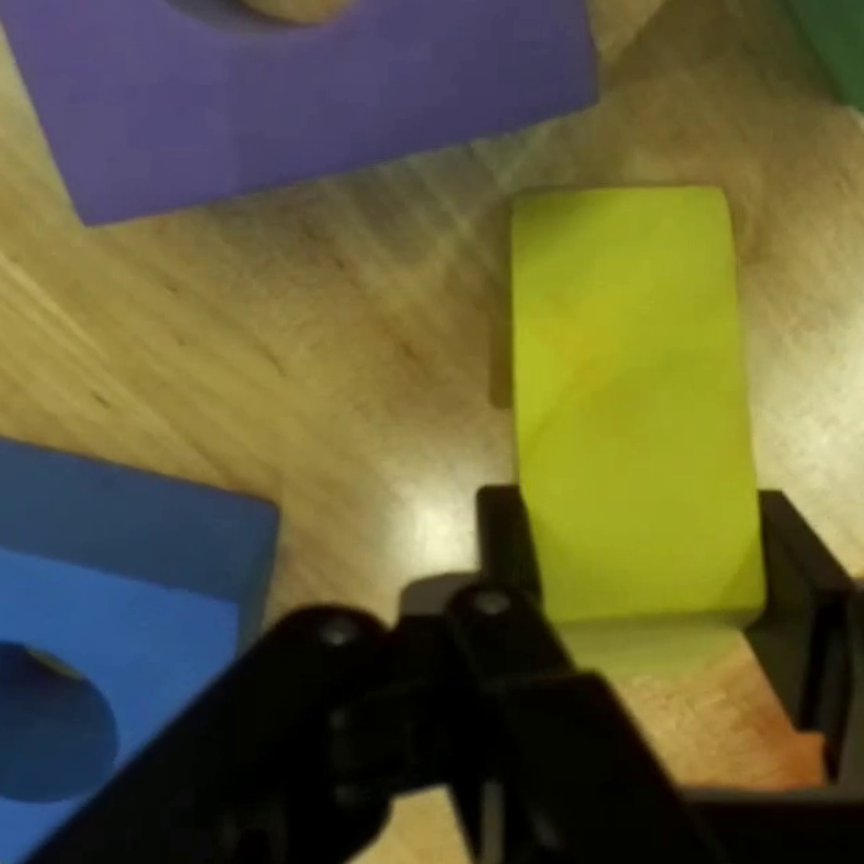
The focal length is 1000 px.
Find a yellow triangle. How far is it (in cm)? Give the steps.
Pixel: (636, 364)
Endpoints: (515, 438), (749, 418)
Apparent size = √((749 - 515)² + (438 - 418)²) = 235 px
Physical size ≈ 3.7 cm
Depth = focal length × physical size / apparent size = 1000 × 3.7 / 235 = 15.7 cm
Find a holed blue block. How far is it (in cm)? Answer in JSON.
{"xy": [29, 602], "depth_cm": 17.6}
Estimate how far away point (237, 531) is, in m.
0.194
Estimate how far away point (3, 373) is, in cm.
20.0
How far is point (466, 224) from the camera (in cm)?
18.2
